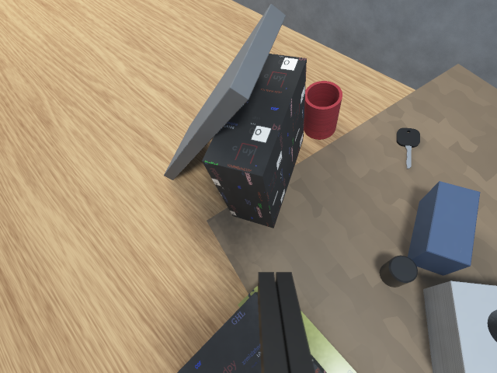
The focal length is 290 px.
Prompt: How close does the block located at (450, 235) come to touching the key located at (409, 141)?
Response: about 4.2 cm

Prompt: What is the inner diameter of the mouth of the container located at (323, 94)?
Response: about 3.7 cm

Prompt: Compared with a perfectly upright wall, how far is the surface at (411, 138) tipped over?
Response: about 90°

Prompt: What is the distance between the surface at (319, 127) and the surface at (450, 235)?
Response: about 18.2 cm

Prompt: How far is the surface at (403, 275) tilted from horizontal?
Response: about 0°

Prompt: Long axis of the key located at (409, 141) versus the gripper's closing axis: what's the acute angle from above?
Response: about 76°

